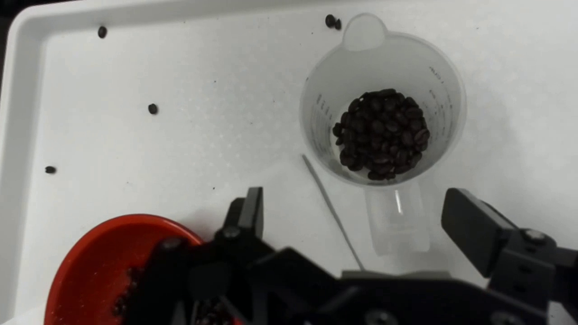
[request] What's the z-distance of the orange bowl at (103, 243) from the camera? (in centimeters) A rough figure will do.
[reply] It's roughly 25 cm from the lens.
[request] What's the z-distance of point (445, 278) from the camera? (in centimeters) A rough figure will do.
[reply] It's roughly 10 cm from the lens.
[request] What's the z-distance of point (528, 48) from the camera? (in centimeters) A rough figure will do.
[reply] It's roughly 23 cm from the lens.
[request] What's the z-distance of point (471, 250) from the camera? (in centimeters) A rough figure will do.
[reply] It's roughly 14 cm from the lens.
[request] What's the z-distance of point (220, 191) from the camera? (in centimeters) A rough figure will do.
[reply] It's roughly 28 cm from the lens.
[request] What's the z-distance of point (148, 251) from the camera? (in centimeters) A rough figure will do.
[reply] It's roughly 28 cm from the lens.
